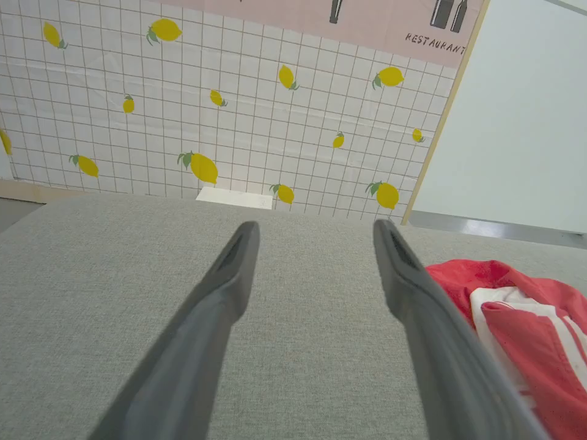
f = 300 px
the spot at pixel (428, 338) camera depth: 7 cm
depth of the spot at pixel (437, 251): 41 cm
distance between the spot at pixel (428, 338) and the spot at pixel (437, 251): 38 cm
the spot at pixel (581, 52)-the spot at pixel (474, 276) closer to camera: the spot at pixel (474, 276)
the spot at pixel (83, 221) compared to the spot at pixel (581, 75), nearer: the spot at pixel (83, 221)
